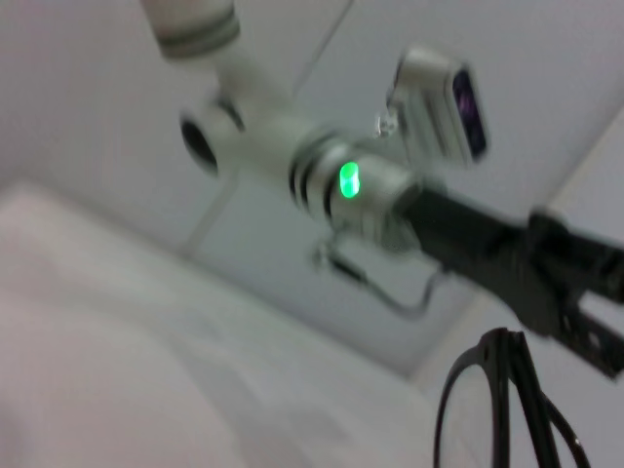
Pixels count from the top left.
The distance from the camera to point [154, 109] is 28 inches.
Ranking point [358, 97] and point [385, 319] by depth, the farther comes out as point [385, 319].
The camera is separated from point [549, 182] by 35 inches.
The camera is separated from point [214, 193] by 30 inches.
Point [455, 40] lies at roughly 30 inches from the camera.
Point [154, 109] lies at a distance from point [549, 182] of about 22 inches.
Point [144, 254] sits 29 inches from the camera.
